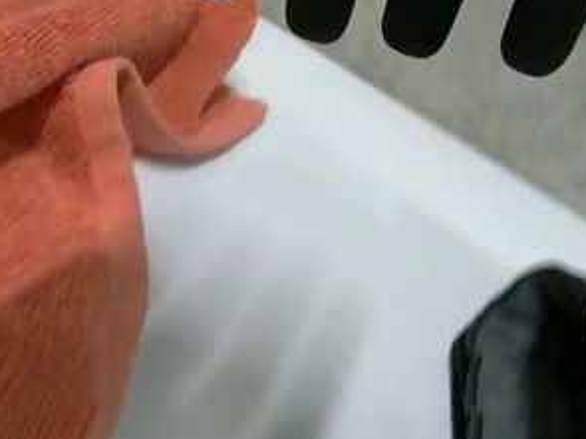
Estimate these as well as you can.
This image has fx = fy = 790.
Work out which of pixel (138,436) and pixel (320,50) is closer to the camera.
pixel (138,436)
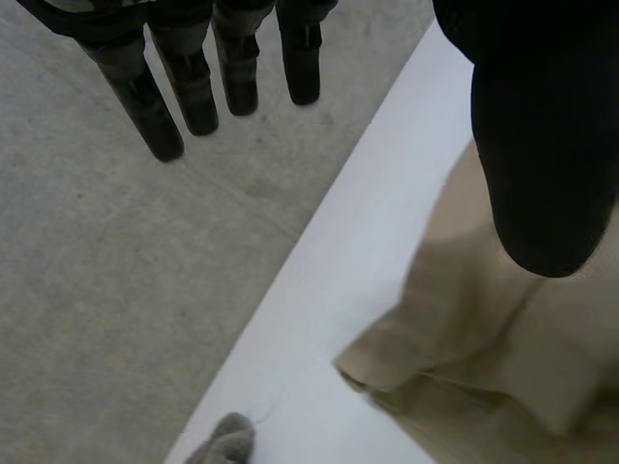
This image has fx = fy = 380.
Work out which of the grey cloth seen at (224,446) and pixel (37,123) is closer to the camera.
grey cloth seen at (224,446)
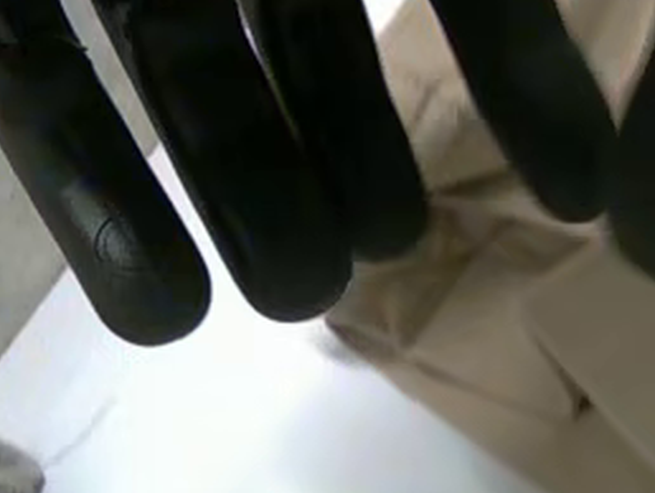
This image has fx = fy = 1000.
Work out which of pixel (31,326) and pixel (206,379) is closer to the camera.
pixel (206,379)
